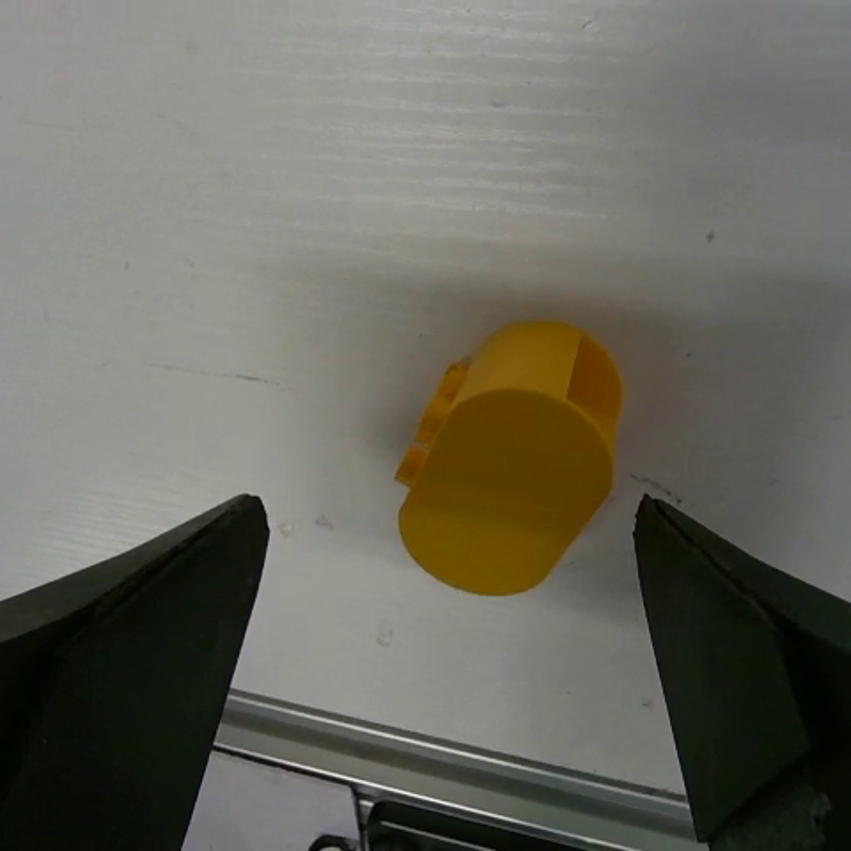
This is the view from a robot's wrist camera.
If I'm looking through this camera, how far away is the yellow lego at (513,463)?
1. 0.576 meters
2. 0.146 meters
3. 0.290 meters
2
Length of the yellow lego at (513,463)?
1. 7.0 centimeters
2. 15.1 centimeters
1
